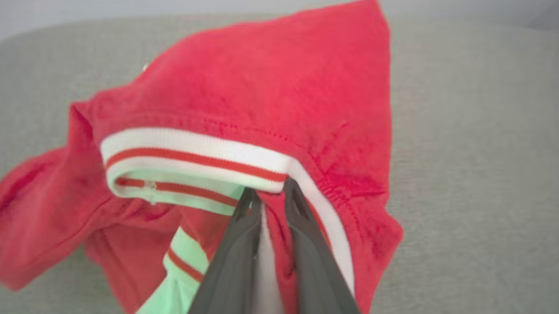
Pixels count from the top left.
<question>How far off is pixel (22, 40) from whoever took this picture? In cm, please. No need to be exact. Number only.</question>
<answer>24</answer>
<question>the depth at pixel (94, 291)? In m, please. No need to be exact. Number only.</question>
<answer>0.15</answer>
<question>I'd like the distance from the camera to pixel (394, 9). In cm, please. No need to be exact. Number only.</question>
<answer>41</answer>
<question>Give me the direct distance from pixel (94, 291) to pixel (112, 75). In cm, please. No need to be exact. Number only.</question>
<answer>19</answer>
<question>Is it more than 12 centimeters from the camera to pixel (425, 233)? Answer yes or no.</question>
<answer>Yes.</answer>
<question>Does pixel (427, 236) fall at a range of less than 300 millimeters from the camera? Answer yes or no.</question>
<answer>Yes.</answer>
